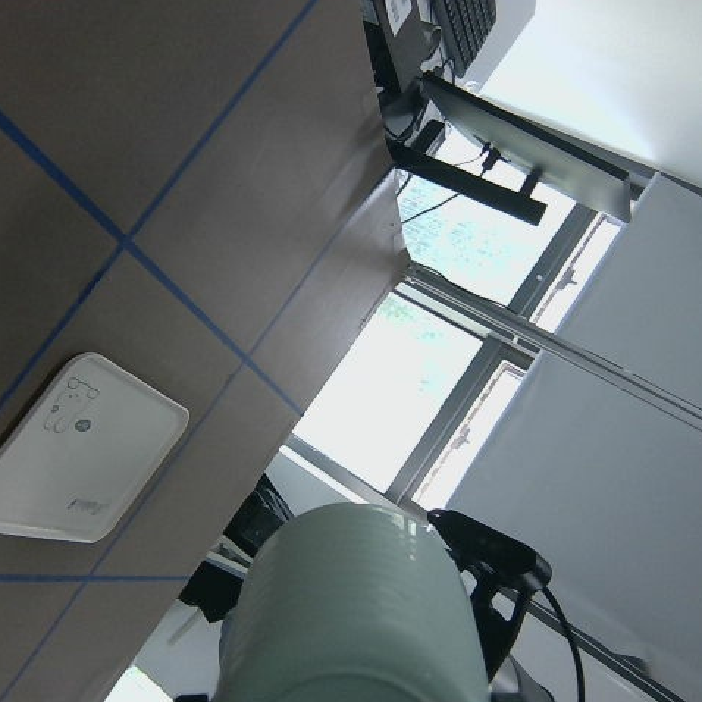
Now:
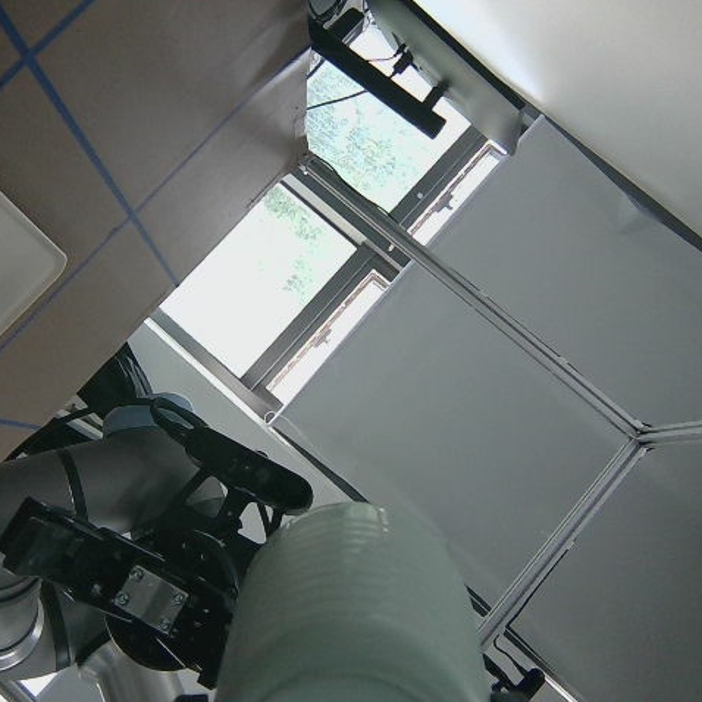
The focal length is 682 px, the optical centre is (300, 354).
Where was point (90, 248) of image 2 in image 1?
[210, 398]
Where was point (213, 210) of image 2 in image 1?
[326, 337]
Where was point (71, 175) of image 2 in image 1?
[181, 335]
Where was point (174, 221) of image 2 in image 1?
[288, 355]
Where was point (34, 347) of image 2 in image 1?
[171, 501]
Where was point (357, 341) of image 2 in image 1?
[501, 438]
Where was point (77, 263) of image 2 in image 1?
[199, 414]
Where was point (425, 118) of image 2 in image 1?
[523, 206]
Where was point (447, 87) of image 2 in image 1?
[541, 172]
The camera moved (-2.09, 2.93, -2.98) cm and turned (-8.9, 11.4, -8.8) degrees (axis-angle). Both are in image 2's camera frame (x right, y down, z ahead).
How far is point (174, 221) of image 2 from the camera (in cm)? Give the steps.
Same point in image 1: (288, 355)
Lens distortion: small
Without the rotation = (288, 355) rotated by (8.9, -11.4, 8.8) degrees = (158, 234)
Parallax in x = 158 - 174 = -16 px
Pixels from centre = 158 - 300 = -142 px
Depth = (focal length * move right - pixels from centre * move ahead) / parallax = (682 * (-2.09) - (-142) * (-2.98)) / (-16) = (-1425.38 - 423.16) / (-16) = -1848.54 / (-16) = 115.5 cm
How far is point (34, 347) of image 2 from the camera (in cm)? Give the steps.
Same point in image 1: (171, 501)
Lens distortion: small
Without the rotation = (171, 501) rotated by (8.9, -11.4, 8.8) degrees = (13, 366)
Parallax in x = 13 - 34 = -21 px
Pixels from centre = 13 - 300 = -287 px
Depth = (focal length * move right - pixels from centre * move ahead) / parallax = (682 * (-2.09) - (-287) * (-2.98)) / (-21) = (-1425.38 - 855.26) / (-21) = -2280.64 / (-21) = 108.6 cm
